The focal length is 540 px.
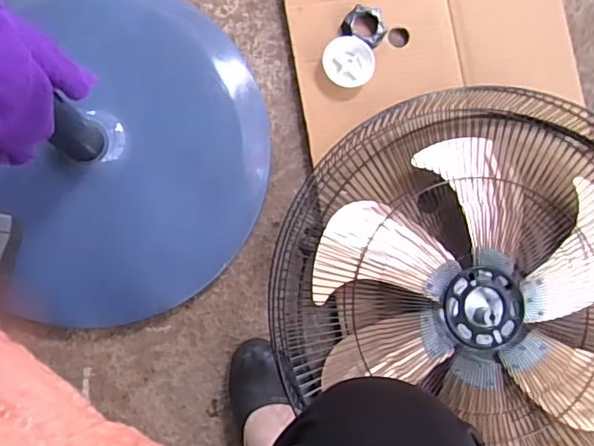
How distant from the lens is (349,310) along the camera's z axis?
2.094 ft

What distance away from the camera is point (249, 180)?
0.670m

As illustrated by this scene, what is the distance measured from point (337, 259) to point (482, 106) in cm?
24.7

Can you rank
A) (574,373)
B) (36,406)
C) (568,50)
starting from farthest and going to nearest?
(568,50)
(574,373)
(36,406)

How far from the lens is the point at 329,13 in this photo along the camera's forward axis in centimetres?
69.6

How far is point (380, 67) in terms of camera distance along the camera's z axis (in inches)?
27.54

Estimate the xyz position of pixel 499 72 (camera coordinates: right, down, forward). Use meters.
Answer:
(0.263, -0.195, 0.713)

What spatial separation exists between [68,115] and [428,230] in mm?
426

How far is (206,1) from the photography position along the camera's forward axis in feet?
2.300

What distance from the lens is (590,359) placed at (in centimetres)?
65.3

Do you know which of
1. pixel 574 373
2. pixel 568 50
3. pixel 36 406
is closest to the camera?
pixel 36 406

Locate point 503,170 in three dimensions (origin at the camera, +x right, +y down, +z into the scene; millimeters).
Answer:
(248, -64, 661)

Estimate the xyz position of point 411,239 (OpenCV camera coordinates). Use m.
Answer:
(0.136, 0.019, 0.649)

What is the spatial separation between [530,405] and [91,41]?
675 mm

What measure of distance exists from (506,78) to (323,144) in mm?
258

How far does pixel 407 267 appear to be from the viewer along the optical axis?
64.8 centimetres

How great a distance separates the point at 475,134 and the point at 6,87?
1.678 feet

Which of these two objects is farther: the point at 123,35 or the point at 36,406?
the point at 123,35

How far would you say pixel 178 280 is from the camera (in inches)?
26.05

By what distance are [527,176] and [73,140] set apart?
0.530 metres

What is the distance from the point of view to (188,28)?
66.6 centimetres

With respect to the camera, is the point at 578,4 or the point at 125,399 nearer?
the point at 125,399

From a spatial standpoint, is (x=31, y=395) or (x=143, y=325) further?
(x=143, y=325)
